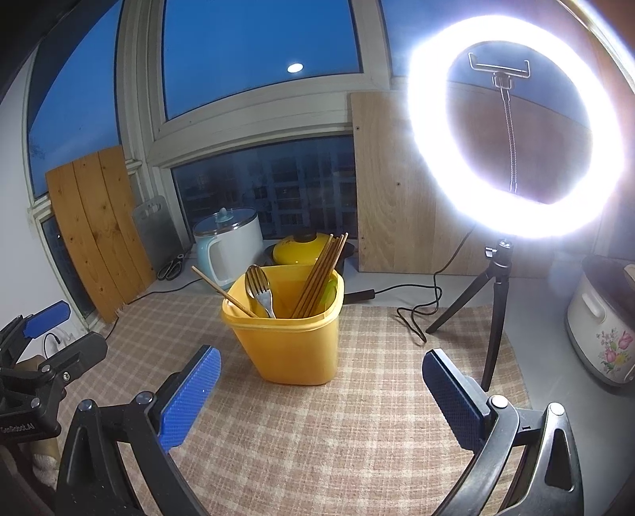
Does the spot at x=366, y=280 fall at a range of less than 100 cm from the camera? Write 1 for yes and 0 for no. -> 1
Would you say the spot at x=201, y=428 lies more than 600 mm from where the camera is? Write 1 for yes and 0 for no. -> 0
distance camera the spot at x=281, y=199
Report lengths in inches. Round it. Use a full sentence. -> Looking through the camera, the spot at x=281, y=199 is about 26 in away.
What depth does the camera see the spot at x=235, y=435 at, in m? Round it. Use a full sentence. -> The spot at x=235, y=435 lies at roughly 0.26 m from the camera.
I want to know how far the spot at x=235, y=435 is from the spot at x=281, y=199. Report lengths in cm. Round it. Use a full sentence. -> The actual distance between the spot at x=235, y=435 and the spot at x=281, y=199 is close to 58 cm.
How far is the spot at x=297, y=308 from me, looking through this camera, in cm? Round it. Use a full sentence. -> Relative to the camera, the spot at x=297, y=308 sits at a depth of 33 cm.
